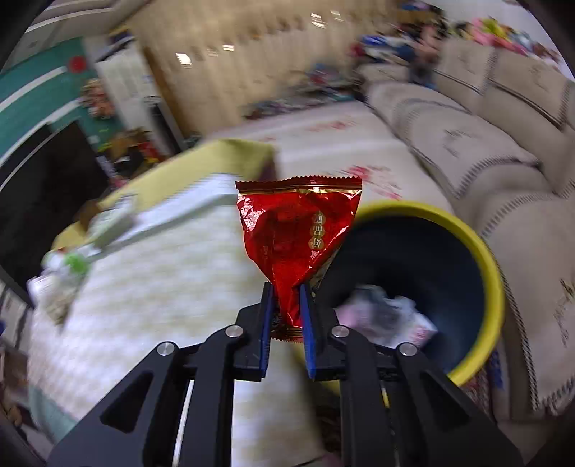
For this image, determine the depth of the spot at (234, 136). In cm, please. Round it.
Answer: Around 201 centimeters
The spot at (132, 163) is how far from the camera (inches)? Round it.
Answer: Around 67 inches
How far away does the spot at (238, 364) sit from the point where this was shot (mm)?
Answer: Around 65 millimeters
